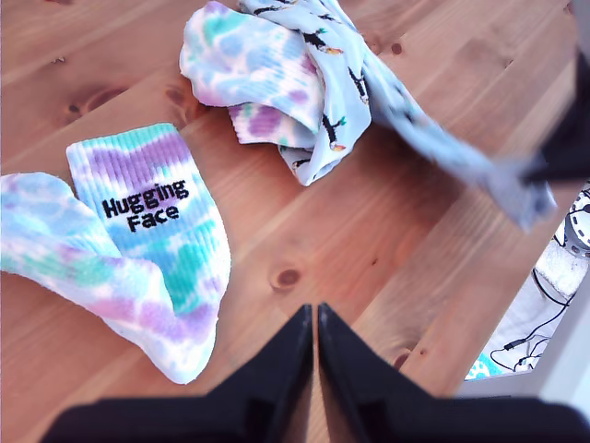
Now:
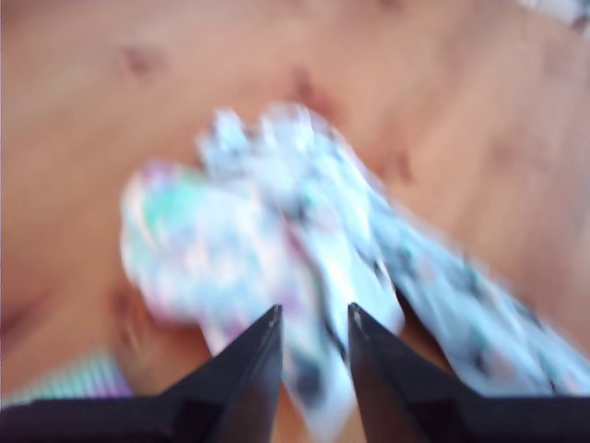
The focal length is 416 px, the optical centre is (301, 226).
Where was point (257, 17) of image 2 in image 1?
out of view
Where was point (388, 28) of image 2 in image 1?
out of view
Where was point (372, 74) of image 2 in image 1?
out of view
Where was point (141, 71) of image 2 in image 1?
out of view
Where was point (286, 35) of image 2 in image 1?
out of view
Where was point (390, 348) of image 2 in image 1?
on the gripper
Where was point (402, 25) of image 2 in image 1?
out of view
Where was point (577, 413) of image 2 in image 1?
on the gripper
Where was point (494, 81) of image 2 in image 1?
out of view
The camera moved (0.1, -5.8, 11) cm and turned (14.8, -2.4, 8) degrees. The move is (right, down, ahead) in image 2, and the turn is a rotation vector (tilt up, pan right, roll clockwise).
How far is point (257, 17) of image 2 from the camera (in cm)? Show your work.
In image 1: out of view, so can't triangulate
Depth ≈ 41.8 cm
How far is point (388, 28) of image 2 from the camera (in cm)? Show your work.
In image 1: out of view, so can't triangulate
Depth ≈ 45.5 cm
